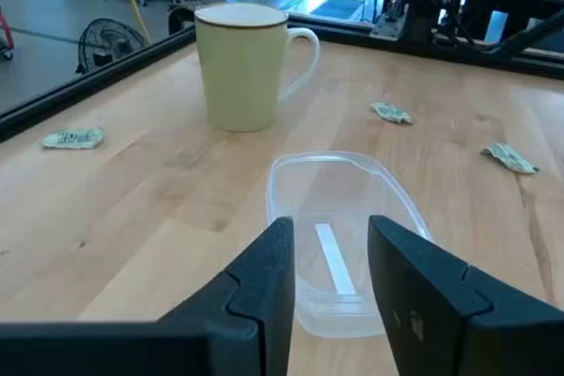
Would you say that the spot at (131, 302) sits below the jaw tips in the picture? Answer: Yes.
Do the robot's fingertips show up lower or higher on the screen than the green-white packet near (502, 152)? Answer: In the frame, the robot's fingertips appear lower than the green-white packet near (502, 152).
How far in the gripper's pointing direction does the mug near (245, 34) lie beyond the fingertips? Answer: Moving straight along its axis, the tool tip reaches the level of the mug after 30.4 cm.
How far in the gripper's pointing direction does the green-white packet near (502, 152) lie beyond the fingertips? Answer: Moving straight along its axis, the tool tip reaches the level of the green-white packet near (502, 152) after 32.3 cm.
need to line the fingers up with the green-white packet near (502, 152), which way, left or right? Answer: For alignment with the green-white packet near (502, 152), the direction of travel is right.
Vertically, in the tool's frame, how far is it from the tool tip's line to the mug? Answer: Measured in the wrist cam image, the mug's vertical distance from the end effector's aim line is 3.2 cm up.
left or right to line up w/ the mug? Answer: With the gripper as reference, the mug sits to the left.
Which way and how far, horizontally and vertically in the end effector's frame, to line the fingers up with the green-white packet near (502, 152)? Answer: The in-plane displacement from the gripper axis to the green-white packet near (502, 152) amounts to 21.9 cm right and 9.1 cm down.
